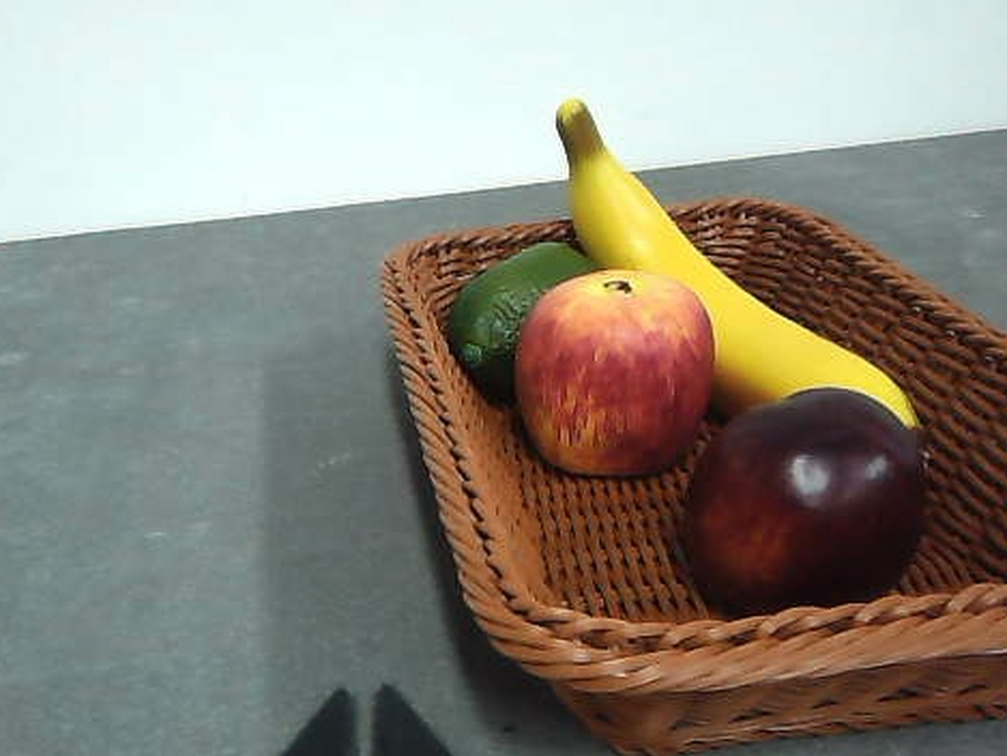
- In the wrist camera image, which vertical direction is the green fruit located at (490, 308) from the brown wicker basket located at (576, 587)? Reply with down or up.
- Up.
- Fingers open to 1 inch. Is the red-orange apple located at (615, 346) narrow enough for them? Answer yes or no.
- No.
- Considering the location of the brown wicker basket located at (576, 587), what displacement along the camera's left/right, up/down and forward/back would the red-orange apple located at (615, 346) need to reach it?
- Left: 0.6 inches / down: 3.1 inches / back: 0.5 inches.
